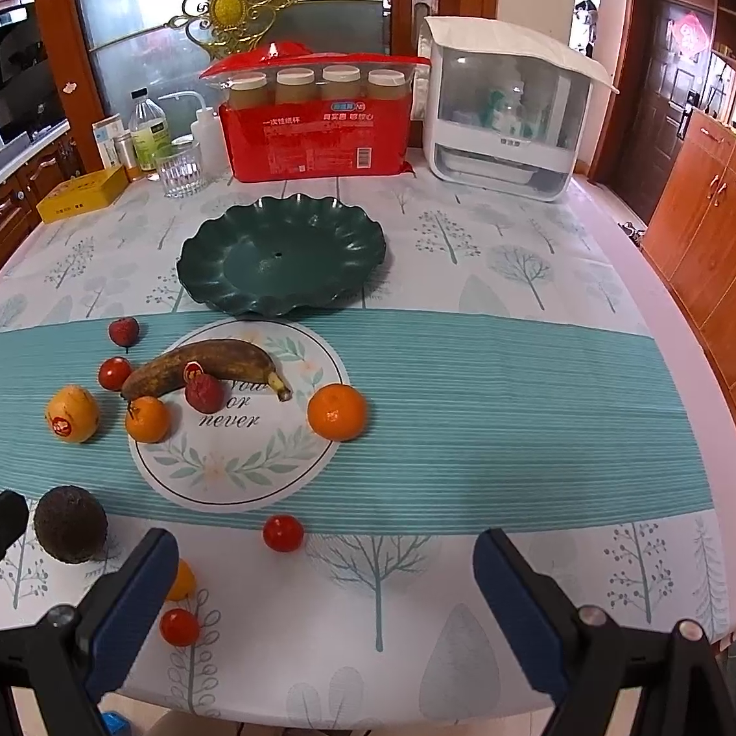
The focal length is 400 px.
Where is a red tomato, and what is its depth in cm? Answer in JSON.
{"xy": [283, 532], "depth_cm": 26.4}
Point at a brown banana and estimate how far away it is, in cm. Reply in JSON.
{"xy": [235, 360], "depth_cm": 33.6}
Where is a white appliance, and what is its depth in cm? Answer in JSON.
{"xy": [527, 122], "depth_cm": 42.5}
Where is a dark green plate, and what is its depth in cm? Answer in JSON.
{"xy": [268, 257], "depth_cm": 44.1}
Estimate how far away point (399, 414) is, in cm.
33.3
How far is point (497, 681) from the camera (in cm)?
21.8
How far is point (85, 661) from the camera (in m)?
0.063
